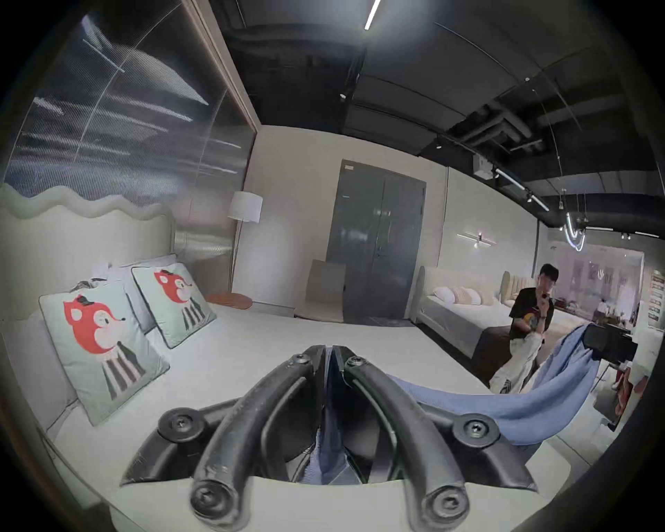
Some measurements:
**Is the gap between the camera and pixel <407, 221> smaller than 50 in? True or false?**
False.

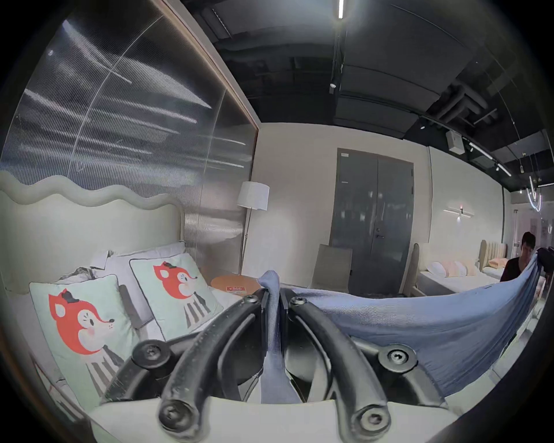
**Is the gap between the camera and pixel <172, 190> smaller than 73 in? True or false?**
True.

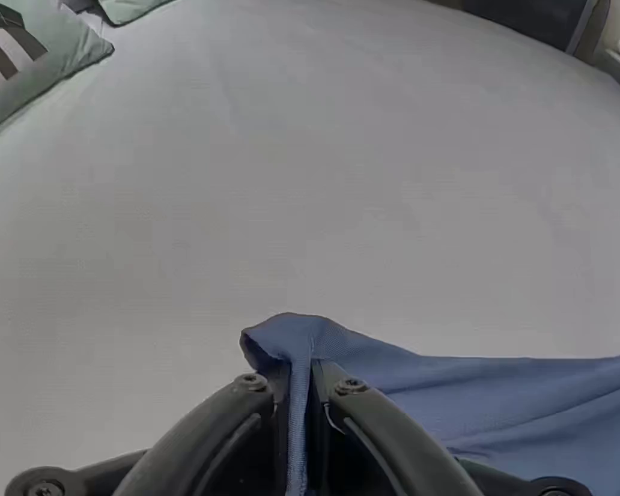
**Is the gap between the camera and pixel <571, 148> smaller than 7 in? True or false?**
False.

